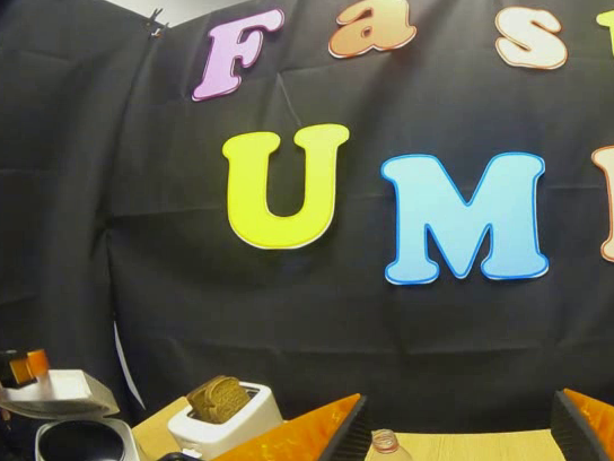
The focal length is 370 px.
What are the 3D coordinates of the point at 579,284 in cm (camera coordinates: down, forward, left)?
(12.4, 56.8, -53.4)

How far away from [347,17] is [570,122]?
66.3 cm

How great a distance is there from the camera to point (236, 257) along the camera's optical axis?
89.1cm

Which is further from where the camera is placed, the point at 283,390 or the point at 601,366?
the point at 283,390

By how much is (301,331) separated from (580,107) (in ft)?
2.831

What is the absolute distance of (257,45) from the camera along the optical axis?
928mm

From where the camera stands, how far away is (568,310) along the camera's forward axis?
22.52 inches

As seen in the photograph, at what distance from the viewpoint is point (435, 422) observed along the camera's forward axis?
26.64 inches

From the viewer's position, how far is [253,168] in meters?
0.878

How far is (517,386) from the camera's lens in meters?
0.602

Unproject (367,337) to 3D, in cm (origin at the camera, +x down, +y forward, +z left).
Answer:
(26.1, 75.3, -12.0)

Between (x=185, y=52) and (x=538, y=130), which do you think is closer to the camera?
(x=538, y=130)

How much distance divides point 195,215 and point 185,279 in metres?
0.189

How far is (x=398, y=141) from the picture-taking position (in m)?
0.762

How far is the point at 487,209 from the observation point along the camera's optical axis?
666mm

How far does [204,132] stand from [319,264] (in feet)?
1.703

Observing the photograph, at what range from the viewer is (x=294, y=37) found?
892mm

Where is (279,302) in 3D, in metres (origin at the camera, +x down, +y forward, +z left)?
(0.184, 0.840, 0.071)

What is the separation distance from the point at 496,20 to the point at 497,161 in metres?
0.448

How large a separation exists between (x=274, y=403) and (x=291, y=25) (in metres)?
1.039

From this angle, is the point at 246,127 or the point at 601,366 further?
the point at 246,127
